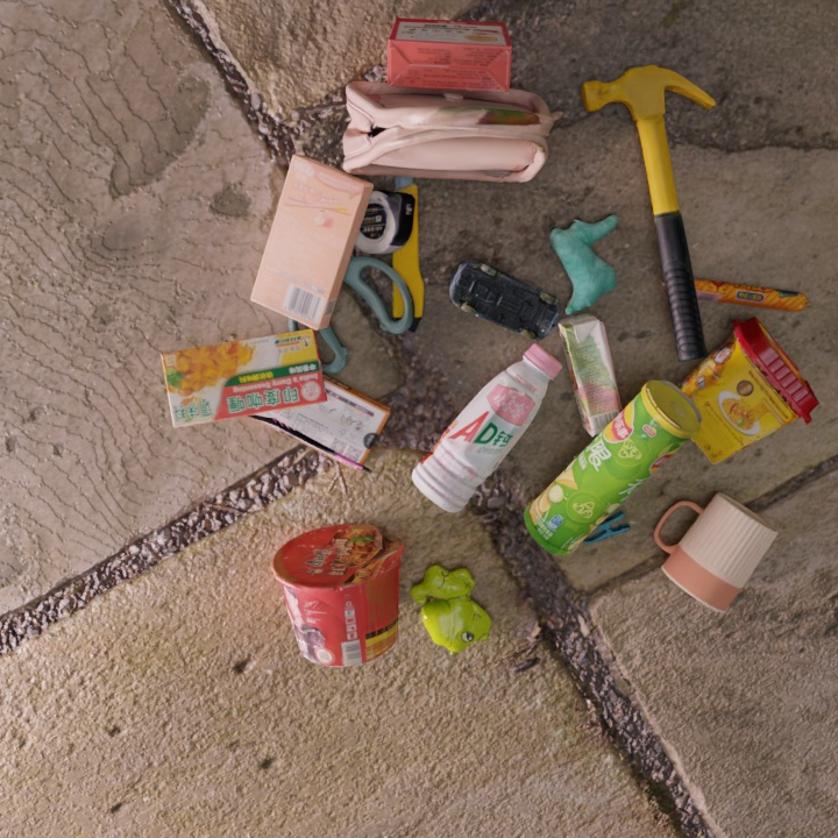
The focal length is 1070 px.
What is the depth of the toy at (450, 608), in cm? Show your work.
Edges: (432, 565), (467, 647)
True size parallel to the image plane ≈ 10.0 cm
Size in pixels = √((467 − 432)² + (647 − 565)²) = 89 px
Depth = focal length × true size ÷ size in pixels = 1070 × 10.0 ÷ 89 = 120.2 cm
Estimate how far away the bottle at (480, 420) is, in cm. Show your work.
Edges: (548, 353), (428, 500)
True size parallel to the image plane ≈ 20.1 cm
Size in pixels = √((548 − 428)² + (500 − 353)²) = 190 px
Depth = focal length × true size ÷ size in pixels = 1070 × 20.1 ÷ 190 = 113.2 cm
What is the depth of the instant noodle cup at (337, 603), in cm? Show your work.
Edges: (337, 524), (337, 666)
True size parallel to the image plane ≈ 15.2 cm
Size in pixels = 666 − 524 = 142 px
Depth = focal length × true size ÷ size in pixels = 1070 × 15.2 ÷ 142 = 114.5 cm
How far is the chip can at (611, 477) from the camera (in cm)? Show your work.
Edges: (535, 542), (684, 393)
True size parallel to the image plane ≈ 21.9 cm
Size in pixels = √((684 − 535)² + (542 − 393)²) = 211 px
Depth = focal length × true size ÷ size in pixels = 1070 × 21.9 ÷ 211 = 111.1 cm
